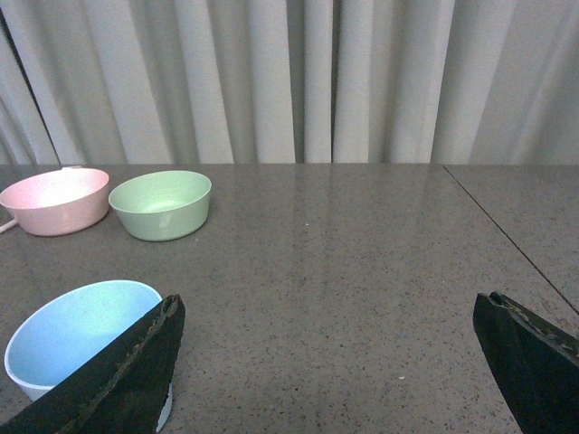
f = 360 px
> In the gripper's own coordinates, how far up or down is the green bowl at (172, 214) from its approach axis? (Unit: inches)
down by 4.8in
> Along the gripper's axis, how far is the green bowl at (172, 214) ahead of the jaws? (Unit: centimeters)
~27.1cm
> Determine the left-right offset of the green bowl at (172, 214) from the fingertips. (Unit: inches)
left by 5.5in
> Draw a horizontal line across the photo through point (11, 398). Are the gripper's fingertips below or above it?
above
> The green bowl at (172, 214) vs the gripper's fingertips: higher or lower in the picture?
higher
